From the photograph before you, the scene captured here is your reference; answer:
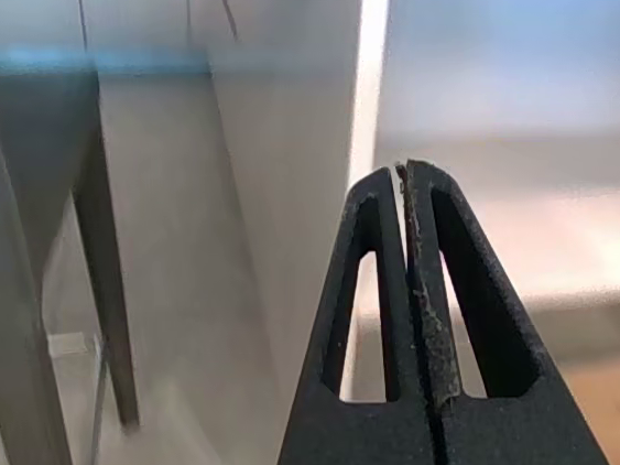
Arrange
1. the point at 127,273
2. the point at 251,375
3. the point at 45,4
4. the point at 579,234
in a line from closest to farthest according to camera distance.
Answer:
the point at 579,234 < the point at 251,375 < the point at 127,273 < the point at 45,4

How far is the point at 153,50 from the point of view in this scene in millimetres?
2302

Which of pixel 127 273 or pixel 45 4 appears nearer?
pixel 127 273

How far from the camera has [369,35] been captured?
1.595 ft

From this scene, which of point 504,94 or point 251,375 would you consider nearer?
point 504,94

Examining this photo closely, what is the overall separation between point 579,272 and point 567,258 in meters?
0.025

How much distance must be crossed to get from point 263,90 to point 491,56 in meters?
0.314

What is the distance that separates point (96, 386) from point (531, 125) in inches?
31.26

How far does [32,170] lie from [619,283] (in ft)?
1.782

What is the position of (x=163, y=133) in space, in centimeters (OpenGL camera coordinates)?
(-39.9, 27.4, -197.3)

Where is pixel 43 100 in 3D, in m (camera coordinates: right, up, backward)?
(-0.257, 0.128, -0.698)

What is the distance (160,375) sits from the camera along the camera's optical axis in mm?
1215

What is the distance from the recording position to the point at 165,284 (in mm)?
1422

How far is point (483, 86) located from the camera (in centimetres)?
92.7

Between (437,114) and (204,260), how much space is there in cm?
70.9

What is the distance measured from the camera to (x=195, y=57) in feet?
7.701

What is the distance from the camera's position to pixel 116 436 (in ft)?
3.623

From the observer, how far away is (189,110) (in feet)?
6.909

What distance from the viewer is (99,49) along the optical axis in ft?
7.434

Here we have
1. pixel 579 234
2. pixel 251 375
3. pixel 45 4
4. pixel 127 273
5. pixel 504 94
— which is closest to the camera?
pixel 579 234

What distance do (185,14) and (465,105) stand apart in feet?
5.072

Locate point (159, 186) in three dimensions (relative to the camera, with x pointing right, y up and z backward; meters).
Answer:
(-0.360, 0.112, -1.733)
